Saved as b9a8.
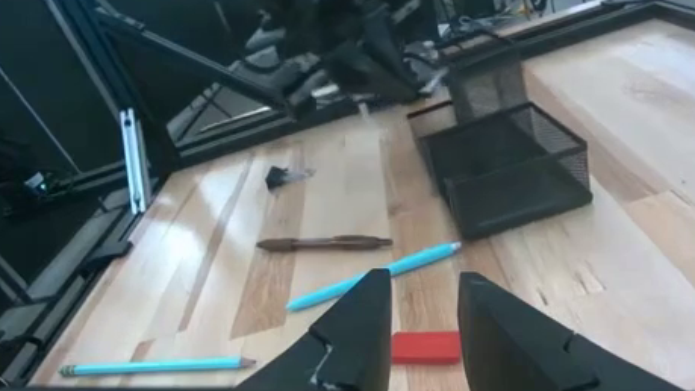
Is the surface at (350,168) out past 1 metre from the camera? No.
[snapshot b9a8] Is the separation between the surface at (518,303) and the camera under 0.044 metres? No.
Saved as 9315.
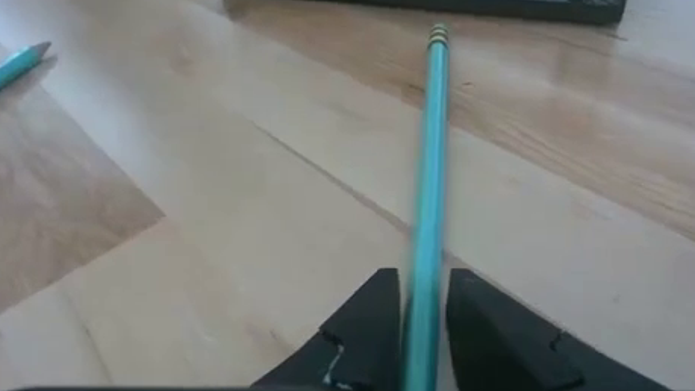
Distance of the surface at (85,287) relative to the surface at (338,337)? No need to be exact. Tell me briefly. Estimated: 0.06 metres.
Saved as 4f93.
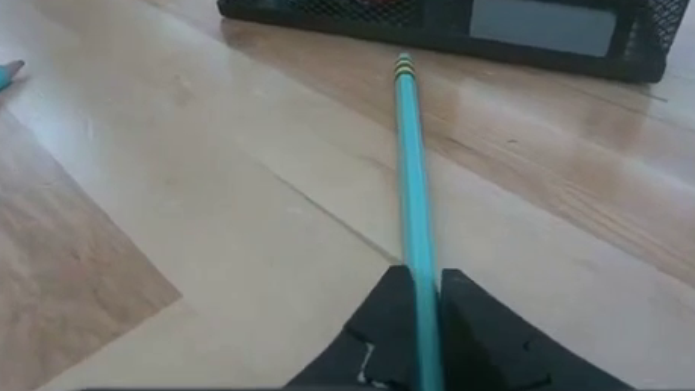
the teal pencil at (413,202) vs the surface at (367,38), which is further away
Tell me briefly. It would be the surface at (367,38).
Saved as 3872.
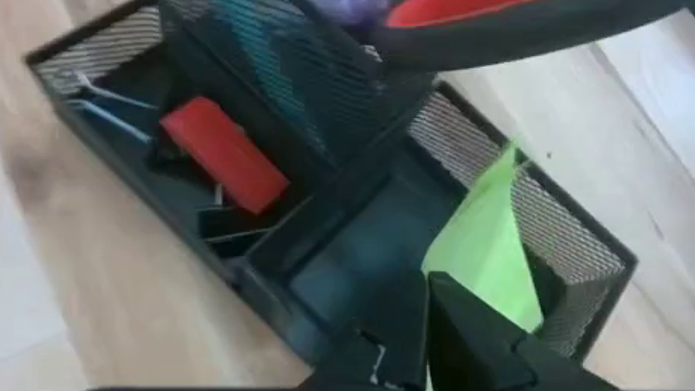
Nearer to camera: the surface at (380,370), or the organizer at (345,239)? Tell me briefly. That's the surface at (380,370).
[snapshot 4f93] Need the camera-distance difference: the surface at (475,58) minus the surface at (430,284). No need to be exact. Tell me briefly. 0.12 metres.
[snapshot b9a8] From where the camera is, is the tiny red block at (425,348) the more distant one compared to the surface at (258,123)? No.
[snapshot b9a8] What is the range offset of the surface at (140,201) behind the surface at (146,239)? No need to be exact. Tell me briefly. by 0.09 metres
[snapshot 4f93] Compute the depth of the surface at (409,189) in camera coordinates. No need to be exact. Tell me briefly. The camera is 0.14 metres from the surface at (409,189).
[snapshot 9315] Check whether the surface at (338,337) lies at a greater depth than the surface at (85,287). No.
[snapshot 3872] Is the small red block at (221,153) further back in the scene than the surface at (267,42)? Yes.
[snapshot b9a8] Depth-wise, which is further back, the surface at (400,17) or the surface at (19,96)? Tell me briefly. I'd go with the surface at (19,96).
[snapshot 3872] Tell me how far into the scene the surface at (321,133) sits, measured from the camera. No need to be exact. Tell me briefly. It's roughly 0.17 metres from the lens.
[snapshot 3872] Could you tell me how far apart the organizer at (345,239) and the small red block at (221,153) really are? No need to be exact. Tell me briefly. Close to 0.06 metres.
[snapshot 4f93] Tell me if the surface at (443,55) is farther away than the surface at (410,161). Yes.
